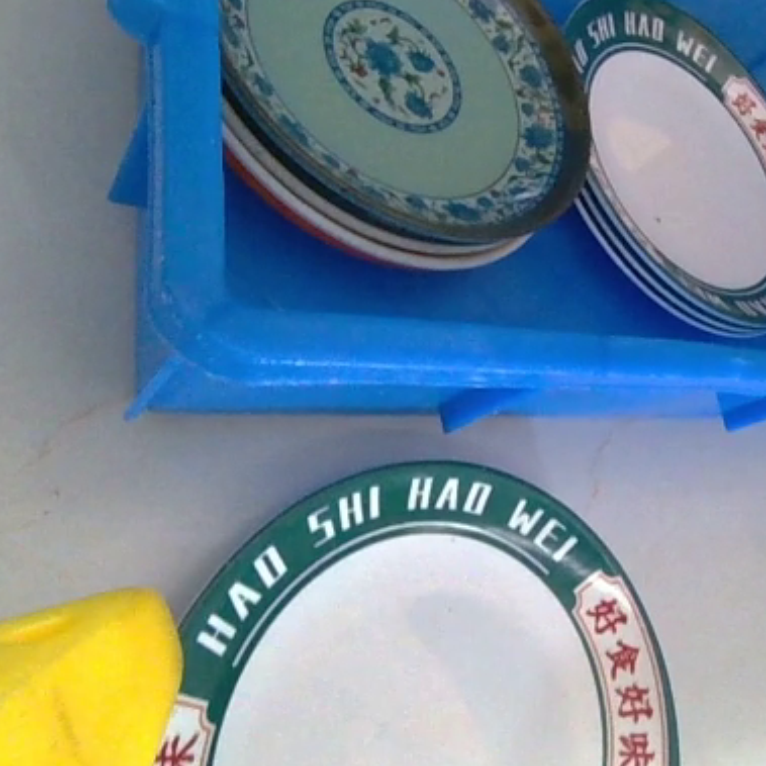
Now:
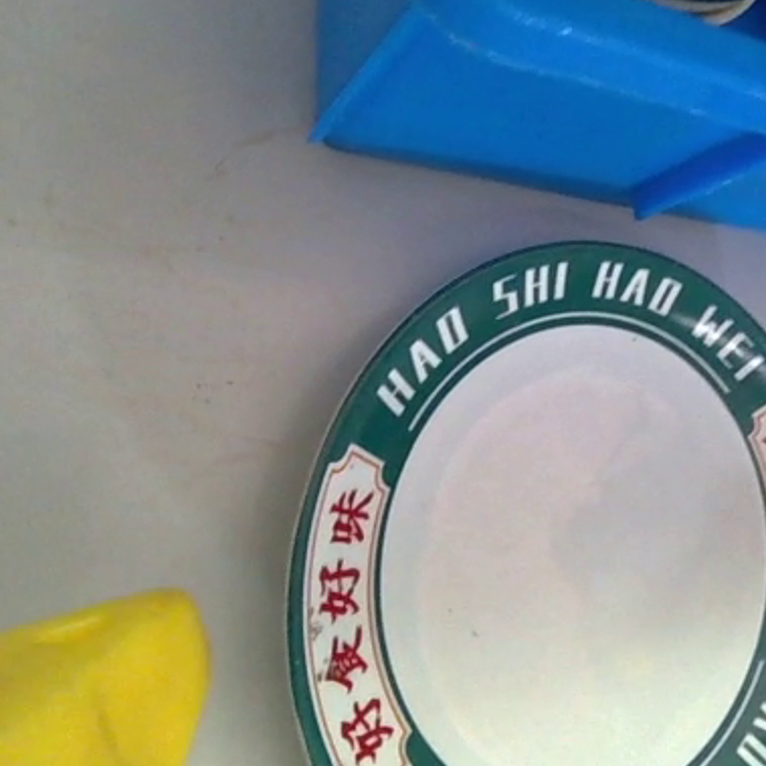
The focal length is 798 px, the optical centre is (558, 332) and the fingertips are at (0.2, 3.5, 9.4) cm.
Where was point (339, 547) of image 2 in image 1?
out of view
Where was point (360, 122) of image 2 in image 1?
[168, 401]
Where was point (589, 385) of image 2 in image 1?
[413, 587]
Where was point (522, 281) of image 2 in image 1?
[336, 510]
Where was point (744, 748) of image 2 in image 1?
out of view
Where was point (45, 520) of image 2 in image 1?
out of view
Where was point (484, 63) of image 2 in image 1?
[243, 386]
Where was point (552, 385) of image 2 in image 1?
[377, 593]
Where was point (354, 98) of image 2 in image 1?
[157, 390]
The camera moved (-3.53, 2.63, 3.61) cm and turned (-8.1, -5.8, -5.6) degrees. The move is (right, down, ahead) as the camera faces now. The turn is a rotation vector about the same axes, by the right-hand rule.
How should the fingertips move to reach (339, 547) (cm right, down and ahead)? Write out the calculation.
Same point in image 1: out of view, so can't triangulate
Depth by eye ≈ 17.3 cm
Right of the camera = (x − centre x) × depth / focal length = (339 − 558) × 17.3 / 798 = -4.7 cm
Down from the camera = (y − centre y) × depth / focal length = (547 − 332) × 17.3 / 798 = 4.7 cm
Offset = (right, down, depth) − fingertips = (-4.7, 4.7, 17.3) − (0.2, 3.5, 9.4) = (-4.9, 1.2, 7.9) cm
Is that point where the fingertips would close? no
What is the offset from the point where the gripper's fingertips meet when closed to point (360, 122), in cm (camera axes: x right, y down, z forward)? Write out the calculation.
Same point in image 1: (168, 401)
Lens distortion: small
Without the rotation = (168, 401) rotated by (8.1, 5.8, 5.6) degrees = (264, 255)
Parallax in y = 255 − 122 = 133 px
Pixels from centre = 255 − 332 = -77 px
Depth = (focal length × move down − pixels from centre × move ahead) / parallax = (798 × 2.63 − (-77) × 3.61) / 133 = (2098.74 − (-277.97)) / 133 = 2376.71 / 133 = 17.9 cm
Right of the camera = (x − centre x) × depth / focal length = (360 − 558) × 17.9 / 798 = -4.4 cm
Down from the camera = (y − centre y) × depth / focal length = (122 − 332) × 17.9 / 798 = -4.7 cm
Offset = (right, down, depth) − fingertips = (-4.4, -4.7, 17.9) − (0.2, 3.5, 9.4) = (-4.6, -8.2, 8.5) cm
Is that point where the fingertips would close? no
